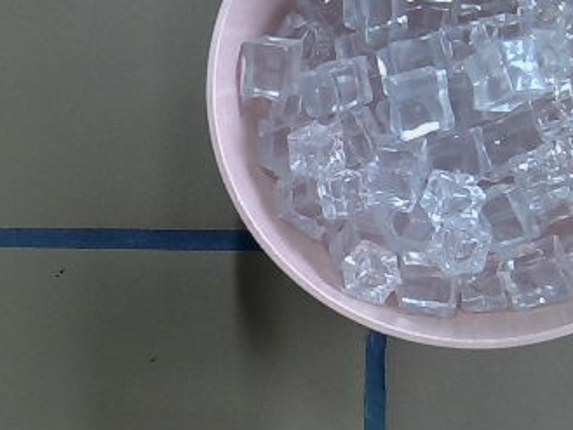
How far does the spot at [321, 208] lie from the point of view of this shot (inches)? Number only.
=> 13.9
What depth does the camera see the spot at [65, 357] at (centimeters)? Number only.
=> 40.2
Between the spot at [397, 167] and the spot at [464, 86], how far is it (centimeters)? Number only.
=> 4.3
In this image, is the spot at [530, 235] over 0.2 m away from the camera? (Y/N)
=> Y.
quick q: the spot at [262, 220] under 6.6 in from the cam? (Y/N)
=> N.
